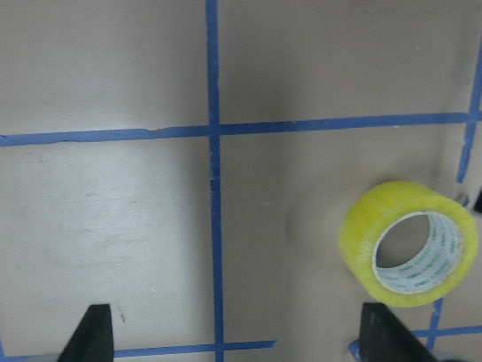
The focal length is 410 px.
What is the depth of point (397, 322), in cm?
12.7
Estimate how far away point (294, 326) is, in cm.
45.3
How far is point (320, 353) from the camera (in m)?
0.47
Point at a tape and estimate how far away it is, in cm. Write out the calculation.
Pixel: (420, 281)
Edges: (346, 216), (464, 275)
Span in pixels = sqrt((464 - 346)^2 + (275 - 216)^2) = 132 px
Real span: about 12.2 cm
Distance = focal length * real span / span in pixels = 410 * 12.2 / 132 = 37.9 cm
